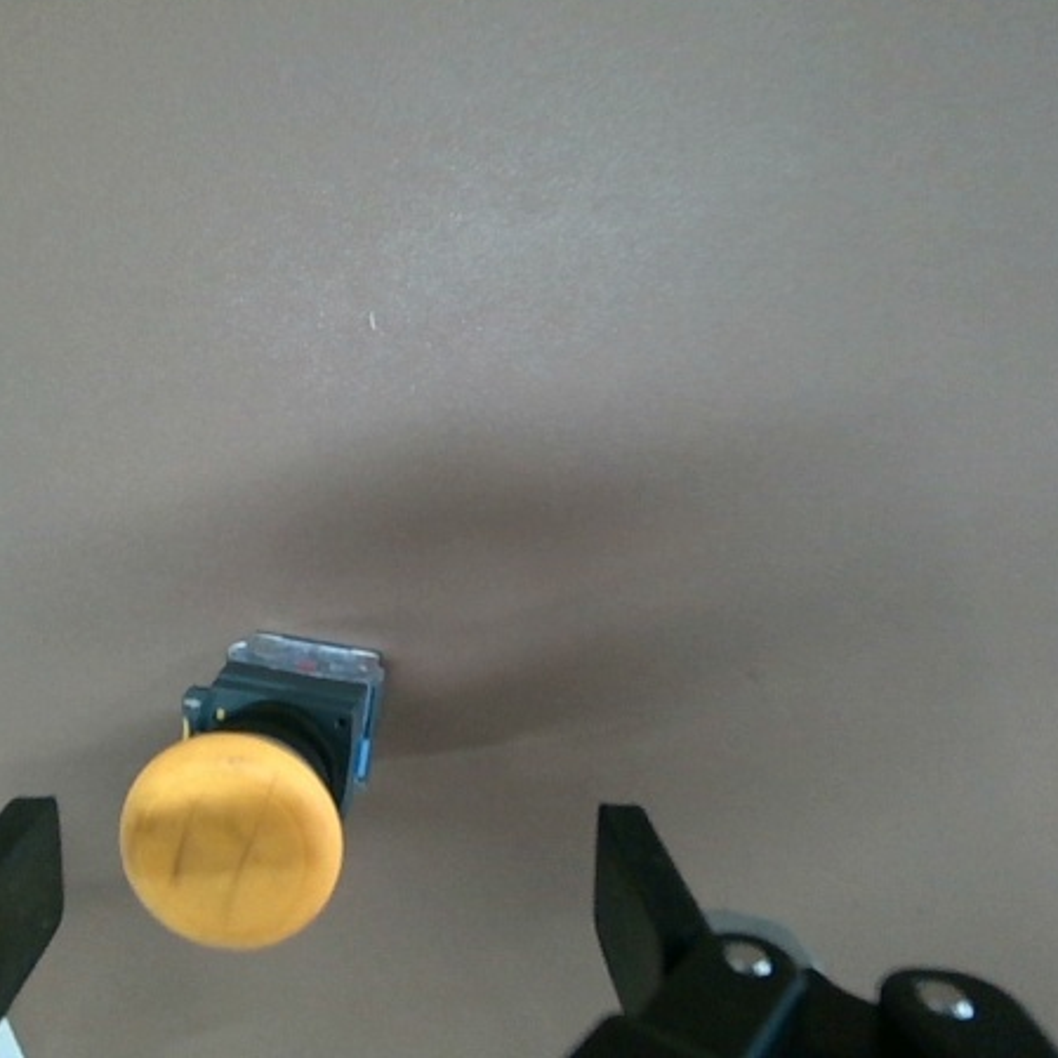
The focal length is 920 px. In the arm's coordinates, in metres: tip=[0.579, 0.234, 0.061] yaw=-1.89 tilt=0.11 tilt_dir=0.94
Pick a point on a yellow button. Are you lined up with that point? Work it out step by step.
Yellow button: at (229, 837)
Going straight down, the gripper lands at: (337, 828)
Error right in the image ≈ -0.017 m
Error up in the image ≈ 0.003 m
Image right, in the arm's axes = (cos(yaw), sin(yaw)) = (cos(-1.89), sin(-1.89)) = (-0.314, -0.949)
Image up, in the arm's axes = (-sin(yaw), cos(yaw)) = (0.949, -0.314)
Move = error right × image right + error up × image up = -0.017 × (-0.314, -0.949) + 0.003 × (0.949, -0.314) = (0.008, 0.015) m
New position = tip + move = (0.579, 0.234) + (0.008, 0.015) = (0.587, 0.249) m
Length of the move = √(0.008² + 0.015²) = 0.017 m
Lined up (within 0.02 m)? 0.017 < 0.02, so yes
